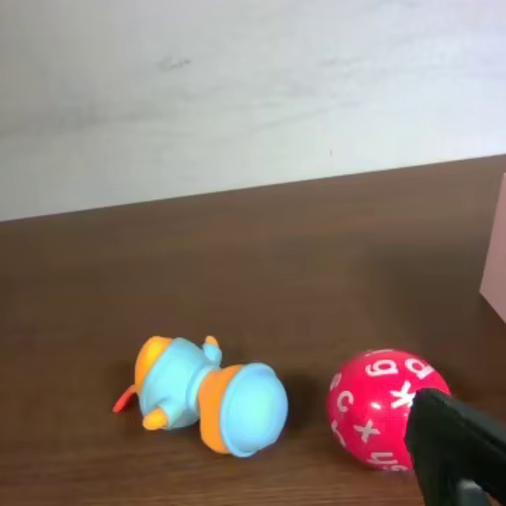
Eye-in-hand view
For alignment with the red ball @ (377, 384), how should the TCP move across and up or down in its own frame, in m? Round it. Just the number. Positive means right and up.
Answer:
[0.09, -0.09]
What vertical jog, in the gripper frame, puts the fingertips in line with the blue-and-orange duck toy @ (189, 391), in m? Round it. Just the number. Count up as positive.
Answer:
-0.13
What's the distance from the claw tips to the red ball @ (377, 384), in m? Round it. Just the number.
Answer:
0.17
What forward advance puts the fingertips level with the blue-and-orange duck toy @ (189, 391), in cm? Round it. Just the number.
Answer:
14
